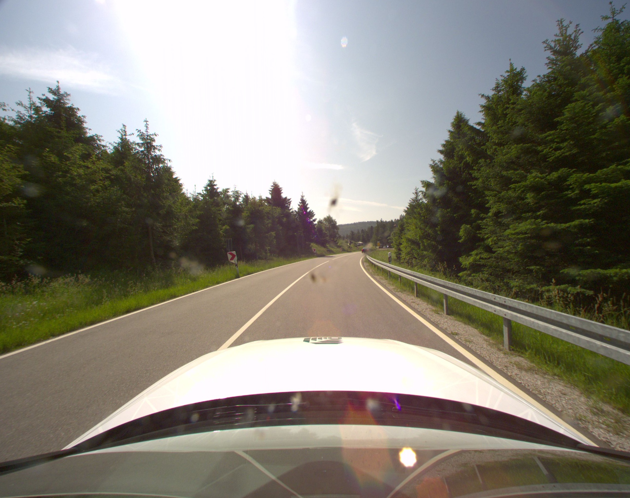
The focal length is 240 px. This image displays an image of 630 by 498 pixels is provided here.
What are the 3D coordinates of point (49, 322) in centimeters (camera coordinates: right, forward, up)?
(-579, 505, -159)

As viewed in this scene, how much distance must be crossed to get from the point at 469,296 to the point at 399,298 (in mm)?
2646

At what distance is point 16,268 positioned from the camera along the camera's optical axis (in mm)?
8492

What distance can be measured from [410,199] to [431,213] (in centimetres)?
1427

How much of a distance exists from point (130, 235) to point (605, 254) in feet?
68.5

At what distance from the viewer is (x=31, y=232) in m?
10.1

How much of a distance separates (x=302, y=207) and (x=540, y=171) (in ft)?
134

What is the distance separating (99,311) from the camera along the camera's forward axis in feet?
19.1

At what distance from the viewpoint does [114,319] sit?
5729 mm

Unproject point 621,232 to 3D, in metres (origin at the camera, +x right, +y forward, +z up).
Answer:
(8.34, 6.51, 0.40)

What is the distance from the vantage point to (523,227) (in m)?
7.67

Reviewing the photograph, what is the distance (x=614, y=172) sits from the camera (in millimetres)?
6383

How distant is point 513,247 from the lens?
886cm

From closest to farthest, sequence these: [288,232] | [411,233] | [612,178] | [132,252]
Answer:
[612,178]
[132,252]
[411,233]
[288,232]

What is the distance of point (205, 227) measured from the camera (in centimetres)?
2105

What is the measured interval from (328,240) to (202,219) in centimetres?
4397

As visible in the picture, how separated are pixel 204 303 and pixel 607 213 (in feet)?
39.5

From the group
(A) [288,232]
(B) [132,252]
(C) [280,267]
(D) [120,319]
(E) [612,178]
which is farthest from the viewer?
(A) [288,232]

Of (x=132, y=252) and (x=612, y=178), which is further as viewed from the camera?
(x=132, y=252)

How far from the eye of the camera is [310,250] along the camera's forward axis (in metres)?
45.0

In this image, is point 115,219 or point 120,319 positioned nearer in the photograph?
point 120,319

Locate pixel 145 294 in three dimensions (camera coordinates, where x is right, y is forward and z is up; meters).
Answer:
(-5.78, 7.85, -1.53)

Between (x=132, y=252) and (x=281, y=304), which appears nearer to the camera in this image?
(x=281, y=304)
